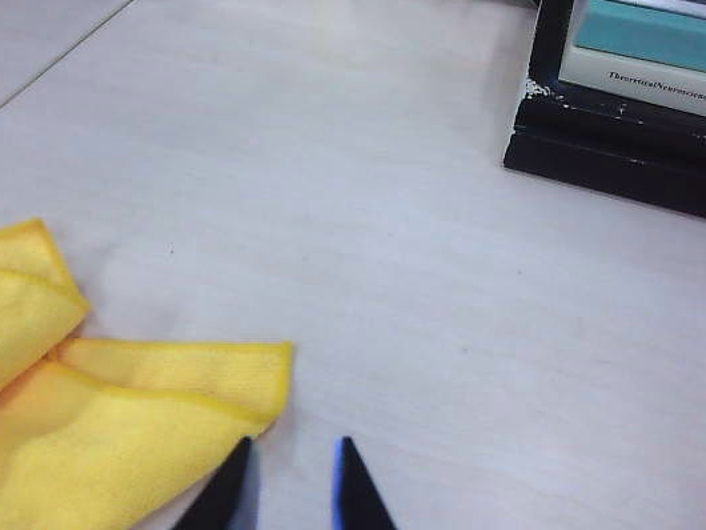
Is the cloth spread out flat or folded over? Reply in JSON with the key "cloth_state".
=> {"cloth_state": "folded over"}
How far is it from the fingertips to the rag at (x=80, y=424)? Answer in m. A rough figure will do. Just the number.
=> 0.18
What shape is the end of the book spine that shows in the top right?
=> Long and rectangular
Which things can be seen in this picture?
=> There is a yellow cloth, part of a worn black shelf or stand holding books, a pale surface, and the dark tips of a gripper.
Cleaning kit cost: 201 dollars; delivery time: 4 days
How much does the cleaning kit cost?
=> The cleaning kit costs 201 dollars.
